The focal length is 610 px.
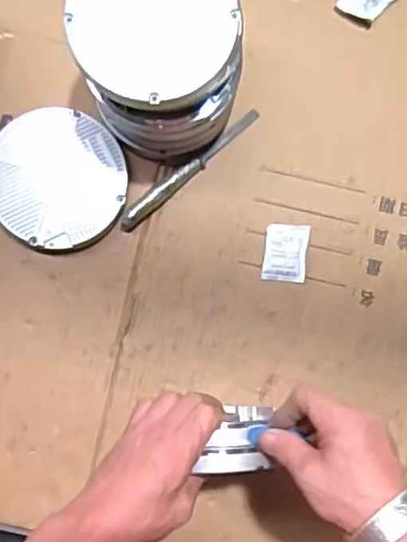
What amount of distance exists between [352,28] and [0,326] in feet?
1.531

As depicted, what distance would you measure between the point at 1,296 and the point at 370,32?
460 mm

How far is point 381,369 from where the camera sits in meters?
0.604

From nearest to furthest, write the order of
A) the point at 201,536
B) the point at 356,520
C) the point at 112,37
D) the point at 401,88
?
1. the point at 356,520
2. the point at 112,37
3. the point at 201,536
4. the point at 401,88

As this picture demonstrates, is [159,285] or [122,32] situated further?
[159,285]

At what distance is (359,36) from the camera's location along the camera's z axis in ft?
2.110

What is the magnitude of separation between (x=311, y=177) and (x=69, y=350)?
299mm

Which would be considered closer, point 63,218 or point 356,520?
point 356,520

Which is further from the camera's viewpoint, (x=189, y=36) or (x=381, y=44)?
(x=381, y=44)

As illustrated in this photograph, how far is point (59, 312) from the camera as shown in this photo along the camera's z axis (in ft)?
1.985

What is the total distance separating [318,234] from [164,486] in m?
0.308

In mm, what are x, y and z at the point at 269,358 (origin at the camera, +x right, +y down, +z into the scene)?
(65, 88, 601)

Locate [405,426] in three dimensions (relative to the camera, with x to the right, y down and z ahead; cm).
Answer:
(20.2, 15.7, 59.9)

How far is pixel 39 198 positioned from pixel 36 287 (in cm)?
8.7

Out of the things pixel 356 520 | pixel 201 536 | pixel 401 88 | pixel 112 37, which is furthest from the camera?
pixel 401 88

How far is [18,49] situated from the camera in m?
0.639

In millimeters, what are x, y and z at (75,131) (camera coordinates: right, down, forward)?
(-126, -135, 612)

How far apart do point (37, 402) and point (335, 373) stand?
29.6 centimetres

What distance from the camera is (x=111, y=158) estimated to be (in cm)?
61.1

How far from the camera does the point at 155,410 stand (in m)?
0.471

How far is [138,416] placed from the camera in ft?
1.562

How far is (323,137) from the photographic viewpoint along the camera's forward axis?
634 millimetres

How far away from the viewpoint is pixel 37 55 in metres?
0.636
